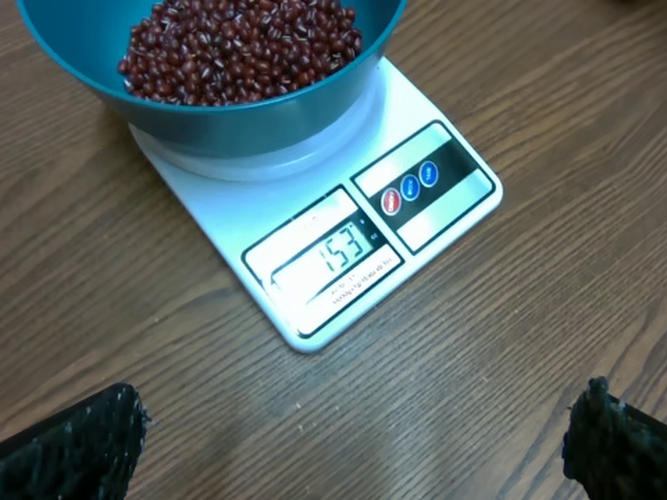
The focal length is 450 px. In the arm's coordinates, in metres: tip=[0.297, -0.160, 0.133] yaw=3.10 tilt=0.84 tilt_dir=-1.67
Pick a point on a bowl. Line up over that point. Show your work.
Bowl: pixel (79, 28)
Where the gripper would land: (345, 424)
Offset right in the image ≈ -0.130 m
Offset up in the image ≈ 0.170 m
Image right, in the arm's axes = (cos(yaw), sin(yaw)) = (cos(3.10), sin(3.10)) = (-0.999, 0.042)
Image up, in the arm's axes = (-sin(yaw), cos(yaw)) = (-0.042, -0.999)
Move = offset right × image right + offset up × image up = -0.130 × (-0.999, 0.042) + 0.170 × (-0.042, -0.999) = (0.123, -0.175) m
Target = tip + move = (0.297, -0.160) + (0.123, -0.175) = (0.420, -0.335) m
Length of the move = √(0.123² + (-0.175)²) = 0.214 m
Lined up already (within 0.02 m)? 0.214 ≥ 0.02, so no
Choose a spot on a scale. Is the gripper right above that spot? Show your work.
Scale: pixel (330, 214)
Where the gripper would land: (345, 424)
Offset right in the image ≈ -0.011 m
Offset up in the image ≈ 0.105 m
Image right, in the arm's axes = (cos(yaw), sin(yaw)) = (cos(3.10), sin(3.10)) = (-0.999, 0.042)
Image up, in the arm's axes = (-sin(yaw), cos(yaw)) = (-0.042, -0.999)
Move = offset right × image right + offset up × image up = -0.011 × (-0.999, 0.042) + 0.105 × (-0.042, -0.999) = (0.007, -0.105) m
Target = tip + move = (0.297, -0.160) + (0.007, -0.105) = (0.304, -0.265) m
Length of the move = √(0.007² + (-0.105)²) = 0.105 m
Lined up (within 0.02 m)? 0.105 ≥ 0.02, so no
